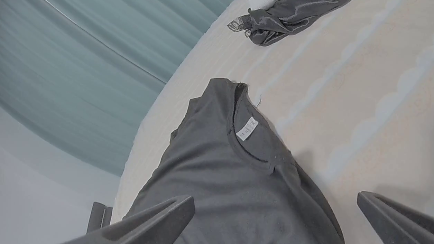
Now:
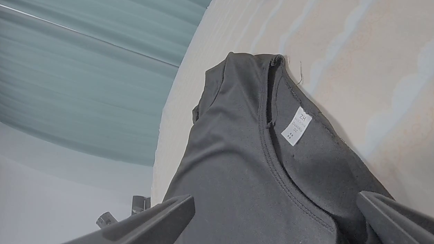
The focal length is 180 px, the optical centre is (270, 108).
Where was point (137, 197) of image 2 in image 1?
[97, 204]
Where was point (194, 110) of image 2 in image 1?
[173, 133]
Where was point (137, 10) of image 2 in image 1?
[138, 20]
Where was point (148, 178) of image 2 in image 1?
[113, 188]
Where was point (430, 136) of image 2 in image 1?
[349, 195]
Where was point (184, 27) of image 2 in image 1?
[178, 46]
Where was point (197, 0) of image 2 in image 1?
[196, 24]
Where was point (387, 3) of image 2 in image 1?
[342, 80]
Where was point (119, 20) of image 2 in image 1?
[119, 24]
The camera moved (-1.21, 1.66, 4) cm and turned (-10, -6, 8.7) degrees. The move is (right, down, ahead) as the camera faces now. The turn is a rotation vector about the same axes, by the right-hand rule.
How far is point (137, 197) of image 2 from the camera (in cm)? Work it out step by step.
In image 1: (97, 204)
Lens distortion: too large to triangulate
Estimated depth ~ 184.3 cm
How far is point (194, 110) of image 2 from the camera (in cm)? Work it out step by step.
In image 1: (173, 133)
Lens distortion: too large to triangulate
Estimated depth ~ 41.5 cm
